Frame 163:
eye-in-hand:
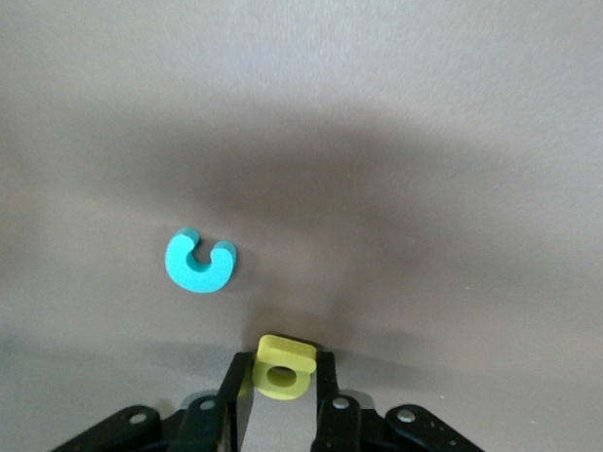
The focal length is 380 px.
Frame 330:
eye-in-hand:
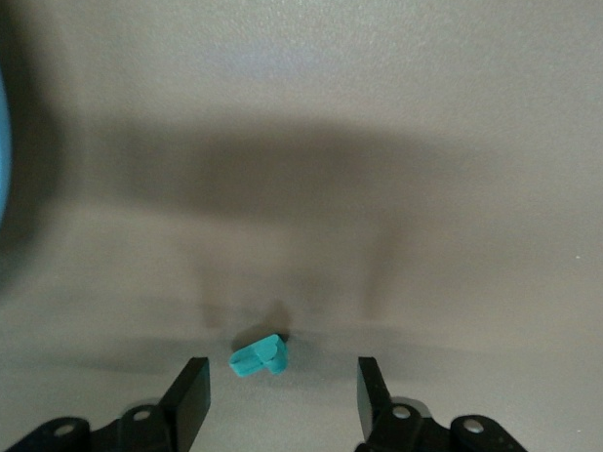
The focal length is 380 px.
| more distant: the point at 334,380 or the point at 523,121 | the point at 334,380 |
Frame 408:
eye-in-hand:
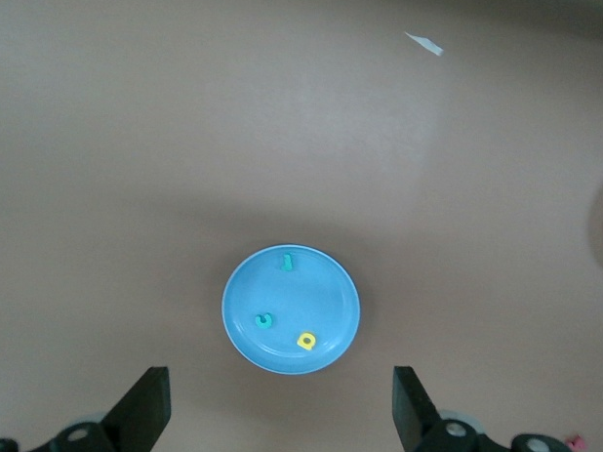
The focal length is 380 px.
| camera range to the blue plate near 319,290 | 55.7 cm |
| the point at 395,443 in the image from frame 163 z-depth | 10.3 cm |
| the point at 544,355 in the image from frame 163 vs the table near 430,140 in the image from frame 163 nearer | the table near 430,140 in the image from frame 163 |
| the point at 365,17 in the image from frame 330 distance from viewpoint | 11.9 cm |
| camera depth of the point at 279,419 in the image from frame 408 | 60.2 cm |
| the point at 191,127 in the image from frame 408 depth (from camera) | 52.8 cm |
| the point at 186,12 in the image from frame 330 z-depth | 11.8 cm |
